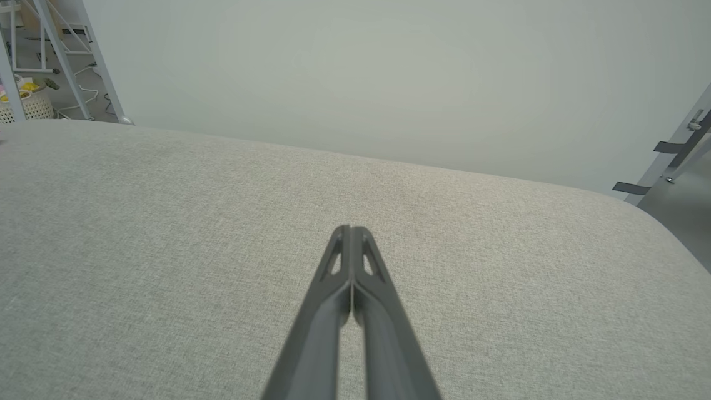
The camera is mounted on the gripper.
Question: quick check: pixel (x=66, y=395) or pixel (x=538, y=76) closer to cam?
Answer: Closer: pixel (x=66, y=395)

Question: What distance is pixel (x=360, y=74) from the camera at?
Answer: Roughly 57.7 cm from the viewpoint.

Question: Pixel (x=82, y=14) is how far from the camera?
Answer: 60.9 cm from the camera.

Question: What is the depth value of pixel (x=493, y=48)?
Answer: 51.3 cm from the camera.

